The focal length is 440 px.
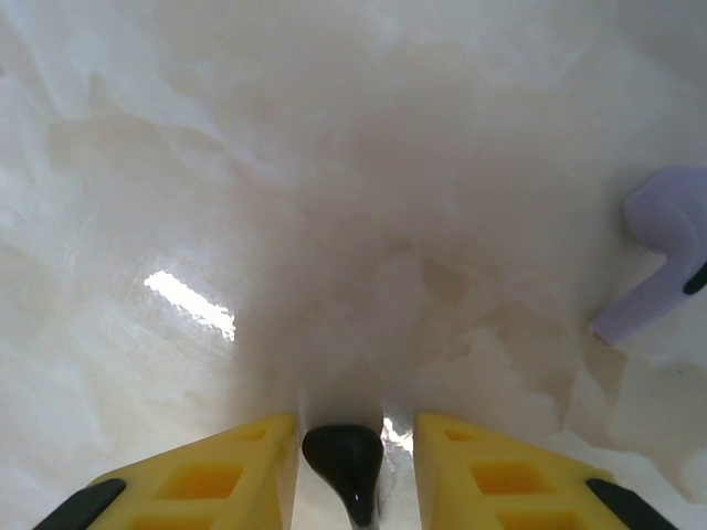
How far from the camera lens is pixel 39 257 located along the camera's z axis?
0.09m

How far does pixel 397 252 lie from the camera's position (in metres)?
0.08

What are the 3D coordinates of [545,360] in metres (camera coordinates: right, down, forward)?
(0.038, 0.018, 0.086)

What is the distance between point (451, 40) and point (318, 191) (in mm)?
34

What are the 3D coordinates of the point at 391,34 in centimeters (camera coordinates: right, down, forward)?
(0.6, -3.9, 7.2)

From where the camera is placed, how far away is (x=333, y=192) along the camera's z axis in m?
0.08

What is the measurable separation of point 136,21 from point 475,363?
8.8 centimetres

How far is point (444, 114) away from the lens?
2.95 inches

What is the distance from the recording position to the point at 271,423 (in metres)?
0.08

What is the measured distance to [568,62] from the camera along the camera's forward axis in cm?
7.2

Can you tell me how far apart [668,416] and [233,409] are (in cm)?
9.1

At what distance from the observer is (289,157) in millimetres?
79

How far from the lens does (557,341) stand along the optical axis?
8.5 centimetres

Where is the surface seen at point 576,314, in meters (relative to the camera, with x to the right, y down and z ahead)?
(0.043, 0.009, 0.083)

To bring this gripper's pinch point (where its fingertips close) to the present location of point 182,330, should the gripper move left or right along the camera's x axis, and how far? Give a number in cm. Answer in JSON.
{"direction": "left", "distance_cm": 3.6}

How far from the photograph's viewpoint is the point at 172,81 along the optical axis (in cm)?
7.6

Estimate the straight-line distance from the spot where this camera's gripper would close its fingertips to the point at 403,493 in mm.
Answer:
19

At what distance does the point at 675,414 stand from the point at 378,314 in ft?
0.21

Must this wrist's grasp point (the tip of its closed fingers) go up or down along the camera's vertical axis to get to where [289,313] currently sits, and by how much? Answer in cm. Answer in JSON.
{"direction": "up", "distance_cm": 2.7}

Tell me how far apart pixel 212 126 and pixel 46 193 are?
0.119ft

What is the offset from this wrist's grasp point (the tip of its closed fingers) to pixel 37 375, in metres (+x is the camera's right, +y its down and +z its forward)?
(-0.071, -0.012, 0.002)
